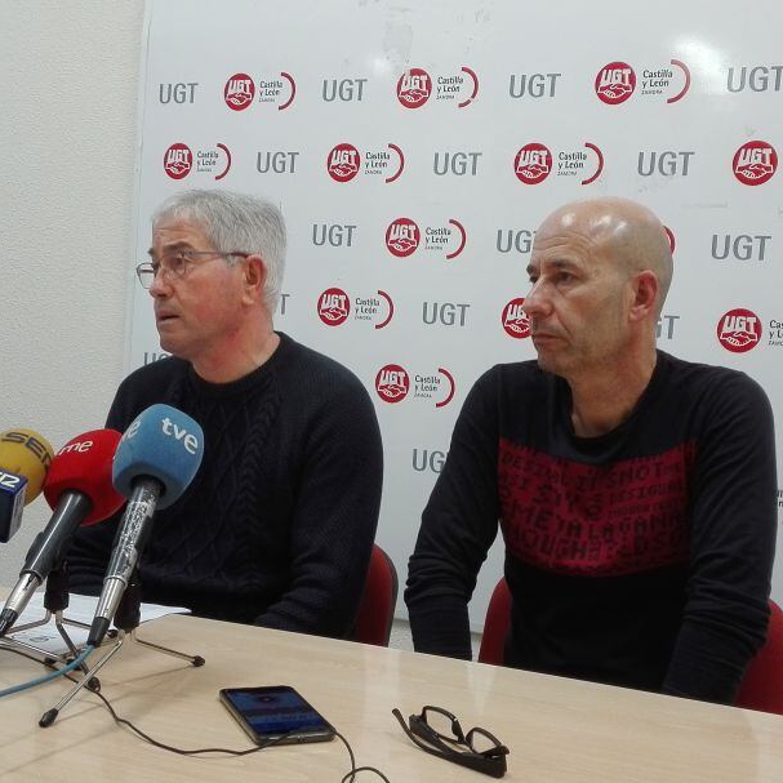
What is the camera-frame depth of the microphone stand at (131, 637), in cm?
110.9
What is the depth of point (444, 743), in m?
1.049
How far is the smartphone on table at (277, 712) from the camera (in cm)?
108.6
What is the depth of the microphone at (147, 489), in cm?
110.1
